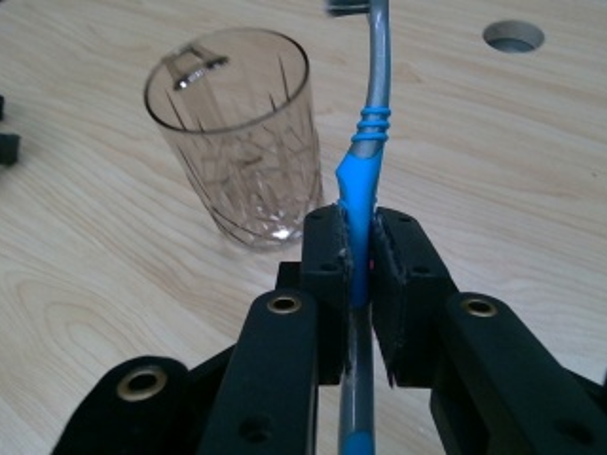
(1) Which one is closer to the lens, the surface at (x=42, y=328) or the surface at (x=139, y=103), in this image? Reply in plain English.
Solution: The surface at (x=42, y=328) is closer to the camera.
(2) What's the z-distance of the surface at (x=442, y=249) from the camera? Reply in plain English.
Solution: Looks like 0.238m.
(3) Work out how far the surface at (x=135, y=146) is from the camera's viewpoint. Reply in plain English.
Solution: Its depth is about 0.328m.
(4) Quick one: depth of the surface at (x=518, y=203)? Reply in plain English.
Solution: It's about 0.248m away.
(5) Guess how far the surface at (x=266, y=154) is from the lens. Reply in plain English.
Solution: Roughly 0.188m.
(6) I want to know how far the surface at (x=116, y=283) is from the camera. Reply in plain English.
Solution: I'd say 0.258m.
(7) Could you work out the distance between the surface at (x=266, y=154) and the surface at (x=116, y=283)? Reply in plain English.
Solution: Around 0.138m, point to point.
